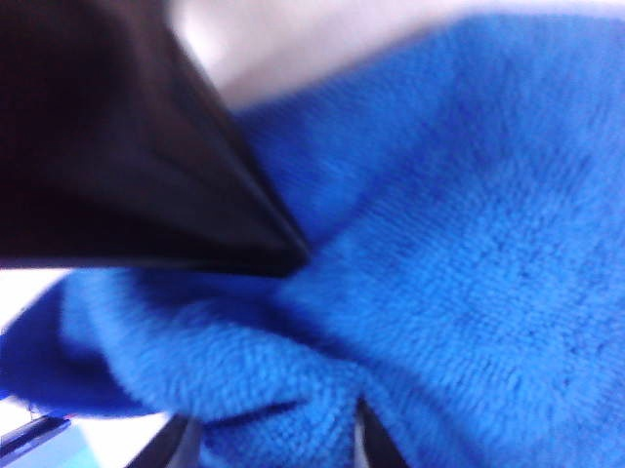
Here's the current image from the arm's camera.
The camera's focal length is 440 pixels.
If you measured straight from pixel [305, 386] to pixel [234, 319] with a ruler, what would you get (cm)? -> approx. 2.3 cm
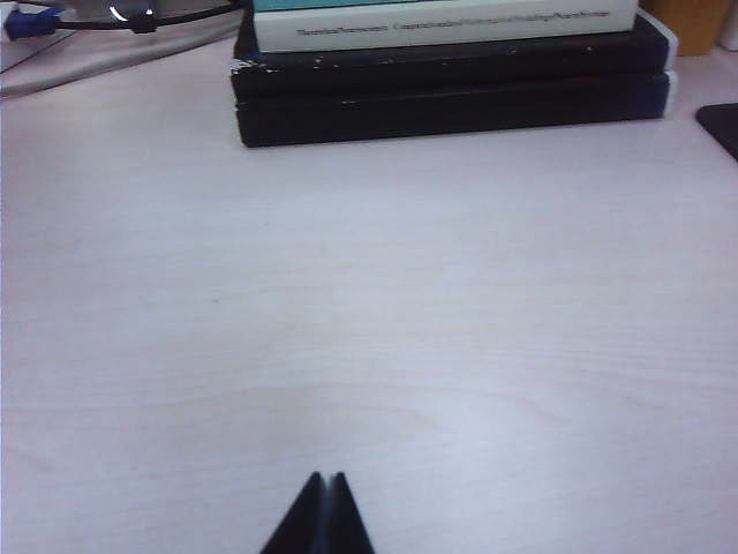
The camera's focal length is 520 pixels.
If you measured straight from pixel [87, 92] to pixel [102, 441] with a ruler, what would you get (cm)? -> approx. 33.7 cm
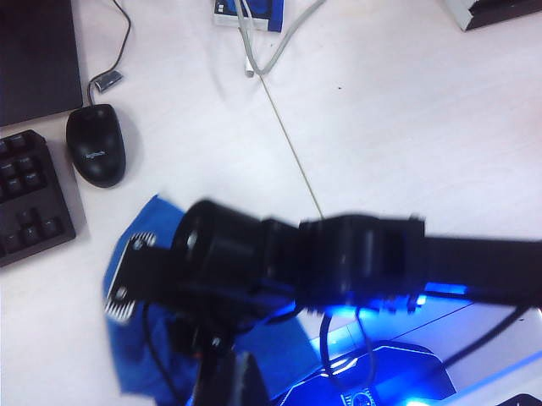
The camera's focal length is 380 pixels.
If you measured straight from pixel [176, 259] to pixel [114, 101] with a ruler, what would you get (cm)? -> approx. 32.7 cm
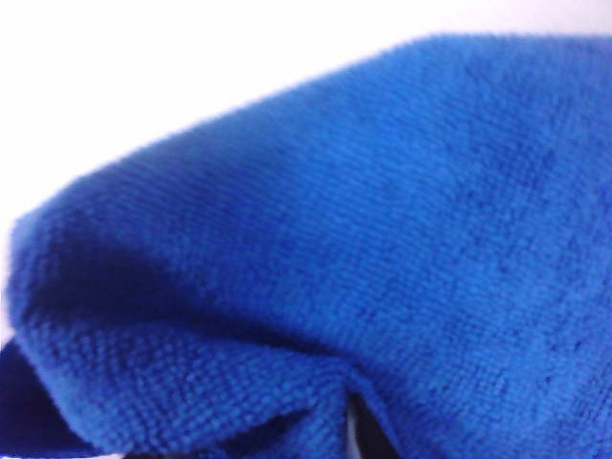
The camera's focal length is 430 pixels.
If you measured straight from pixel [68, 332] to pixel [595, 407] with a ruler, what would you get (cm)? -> approx. 12.0 cm
